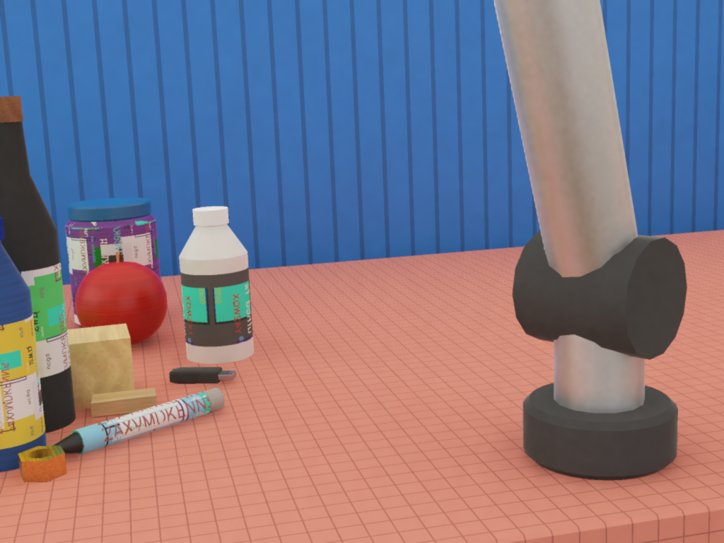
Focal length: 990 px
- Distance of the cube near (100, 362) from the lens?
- 735 mm.
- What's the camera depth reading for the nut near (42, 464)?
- 596 mm.
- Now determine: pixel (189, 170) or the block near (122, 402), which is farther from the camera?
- Pixel (189, 170).
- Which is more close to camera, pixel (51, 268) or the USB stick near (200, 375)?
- Pixel (51, 268).
